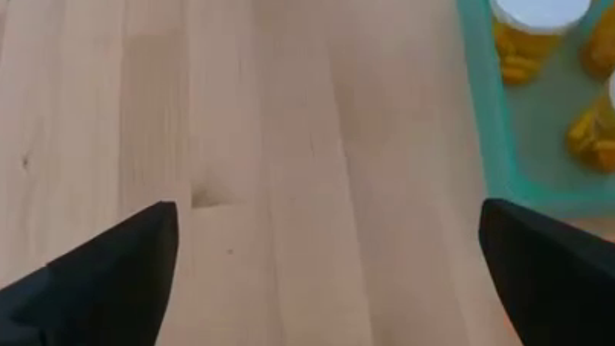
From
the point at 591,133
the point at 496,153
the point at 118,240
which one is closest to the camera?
the point at 118,240

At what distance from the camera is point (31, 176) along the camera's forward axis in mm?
303

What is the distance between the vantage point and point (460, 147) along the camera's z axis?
0.29 metres

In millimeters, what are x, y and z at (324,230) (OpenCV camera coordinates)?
(9, 32, 280)

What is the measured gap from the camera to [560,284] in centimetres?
8.4

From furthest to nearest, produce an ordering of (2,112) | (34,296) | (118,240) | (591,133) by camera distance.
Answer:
(2,112) > (591,133) > (118,240) > (34,296)

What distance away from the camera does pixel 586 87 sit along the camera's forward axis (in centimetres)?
29.7

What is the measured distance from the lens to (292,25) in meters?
0.33

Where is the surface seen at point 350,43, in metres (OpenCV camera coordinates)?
(0.027, -0.084, 0.319)

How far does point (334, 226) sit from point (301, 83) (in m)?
0.09

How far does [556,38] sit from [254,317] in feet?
0.68

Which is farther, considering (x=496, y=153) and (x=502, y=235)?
(x=496, y=153)

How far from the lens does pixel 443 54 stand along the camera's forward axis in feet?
1.02

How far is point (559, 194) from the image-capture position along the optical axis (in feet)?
0.91

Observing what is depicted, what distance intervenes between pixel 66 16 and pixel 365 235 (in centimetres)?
26.2

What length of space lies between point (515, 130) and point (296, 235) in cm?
14.0

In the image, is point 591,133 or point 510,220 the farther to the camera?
point 591,133

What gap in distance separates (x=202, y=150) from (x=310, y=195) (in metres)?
0.07

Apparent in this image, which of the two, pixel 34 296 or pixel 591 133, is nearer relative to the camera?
pixel 34 296

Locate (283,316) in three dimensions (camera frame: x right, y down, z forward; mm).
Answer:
(-13, 75, 267)

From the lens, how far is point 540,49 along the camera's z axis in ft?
0.83

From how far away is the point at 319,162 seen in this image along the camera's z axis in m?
0.29
